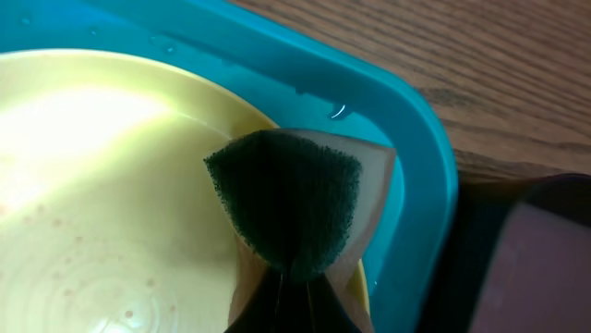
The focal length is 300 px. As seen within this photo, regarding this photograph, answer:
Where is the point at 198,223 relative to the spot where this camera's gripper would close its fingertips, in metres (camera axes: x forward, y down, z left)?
(0.022, -0.012, 0.037)

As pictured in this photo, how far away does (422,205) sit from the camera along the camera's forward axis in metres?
0.12

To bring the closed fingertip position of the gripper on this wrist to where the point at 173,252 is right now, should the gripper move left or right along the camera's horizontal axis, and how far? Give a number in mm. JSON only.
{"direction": "left", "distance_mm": 46}

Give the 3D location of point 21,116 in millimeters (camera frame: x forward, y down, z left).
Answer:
(104, -17, 95)

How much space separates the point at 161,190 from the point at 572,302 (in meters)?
0.19

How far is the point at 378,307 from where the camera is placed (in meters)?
0.12

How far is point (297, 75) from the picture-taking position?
117 millimetres

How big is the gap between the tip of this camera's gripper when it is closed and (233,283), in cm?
3.5

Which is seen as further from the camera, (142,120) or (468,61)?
(468,61)

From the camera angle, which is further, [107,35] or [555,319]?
[555,319]

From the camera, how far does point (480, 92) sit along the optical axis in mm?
135

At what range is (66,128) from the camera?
10.8 centimetres

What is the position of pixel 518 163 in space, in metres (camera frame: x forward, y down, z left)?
(0.138, -0.001, -0.105)

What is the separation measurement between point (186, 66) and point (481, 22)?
5.14 inches

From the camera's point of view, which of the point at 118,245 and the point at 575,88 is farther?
the point at 575,88

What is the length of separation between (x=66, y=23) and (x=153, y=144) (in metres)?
0.06

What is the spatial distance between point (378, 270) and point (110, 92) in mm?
126

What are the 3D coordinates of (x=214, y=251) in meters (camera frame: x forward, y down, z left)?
(0.117, 0.034, 0.031)

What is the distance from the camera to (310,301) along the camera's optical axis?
6.6cm

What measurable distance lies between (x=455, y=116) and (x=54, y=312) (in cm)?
18.0

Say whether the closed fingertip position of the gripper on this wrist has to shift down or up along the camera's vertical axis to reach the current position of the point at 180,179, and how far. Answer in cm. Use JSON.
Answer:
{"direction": "up", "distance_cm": 2.9}

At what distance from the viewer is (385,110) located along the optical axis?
118mm

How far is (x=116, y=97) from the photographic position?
0.11m

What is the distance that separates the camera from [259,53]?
114mm

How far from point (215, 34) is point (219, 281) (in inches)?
3.73
